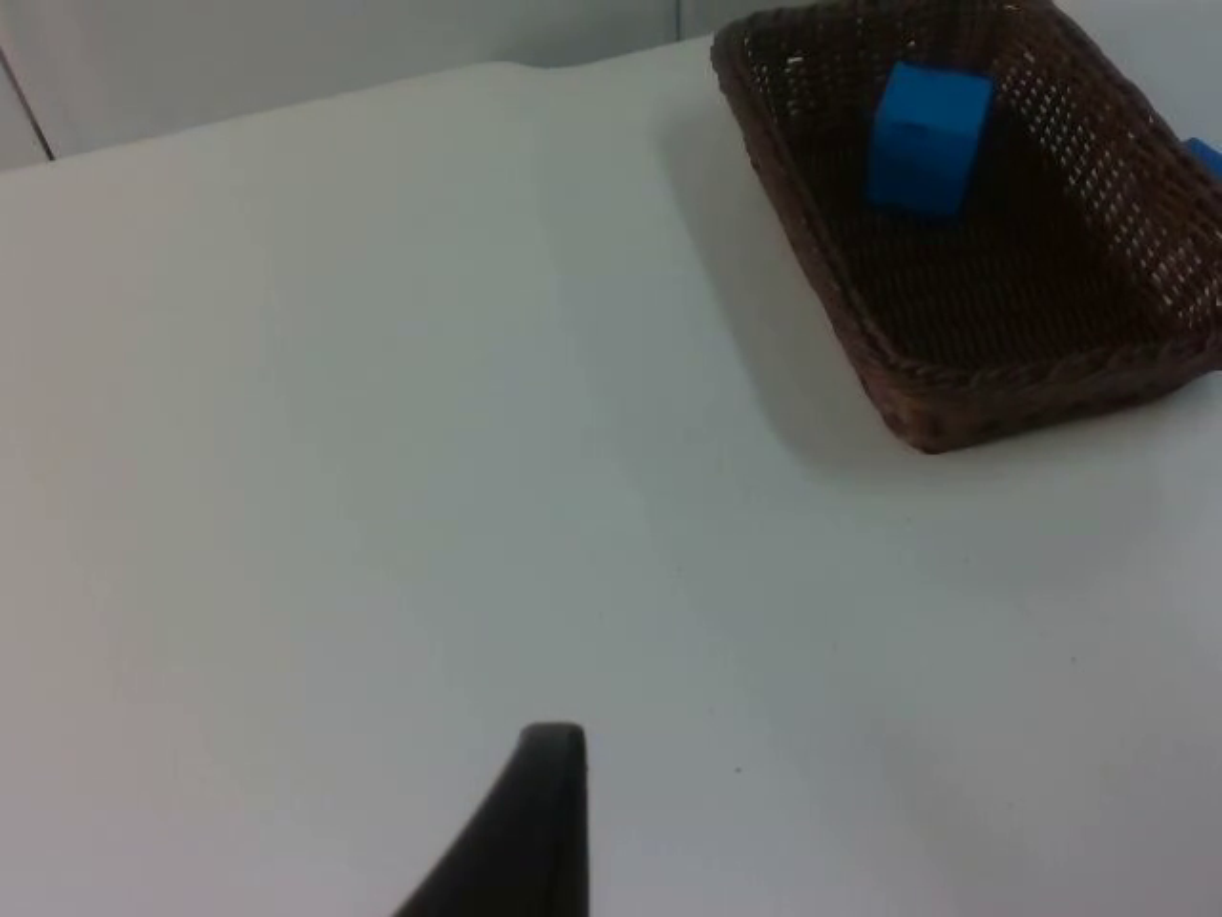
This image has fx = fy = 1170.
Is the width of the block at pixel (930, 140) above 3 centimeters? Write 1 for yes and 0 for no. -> 1
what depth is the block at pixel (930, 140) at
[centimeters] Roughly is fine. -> Depth: 56 centimeters.
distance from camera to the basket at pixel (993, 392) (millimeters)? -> Looks like 456 millimeters.
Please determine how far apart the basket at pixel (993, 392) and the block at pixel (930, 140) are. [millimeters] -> Around 168 millimeters.
